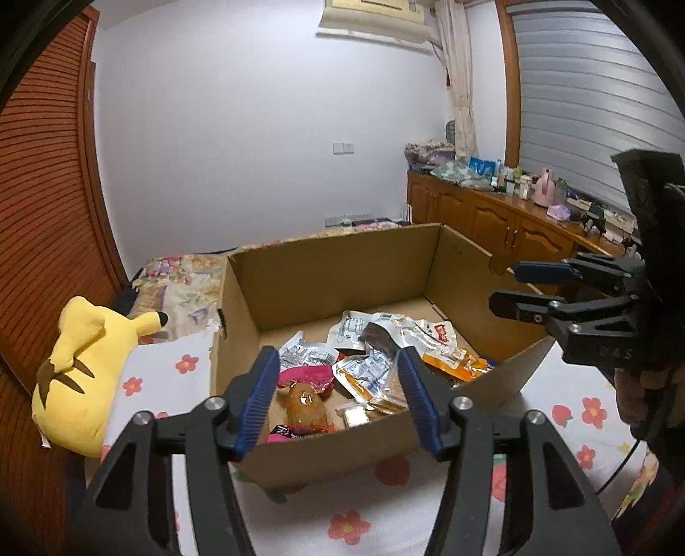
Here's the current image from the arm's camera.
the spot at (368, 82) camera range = 1.61 m.
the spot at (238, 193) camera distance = 1.79 m.
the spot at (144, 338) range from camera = 0.58 m.
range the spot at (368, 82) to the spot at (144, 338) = 2.17 m.
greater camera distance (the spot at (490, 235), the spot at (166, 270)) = The spot at (490, 235).
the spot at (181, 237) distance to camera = 1.78 m.
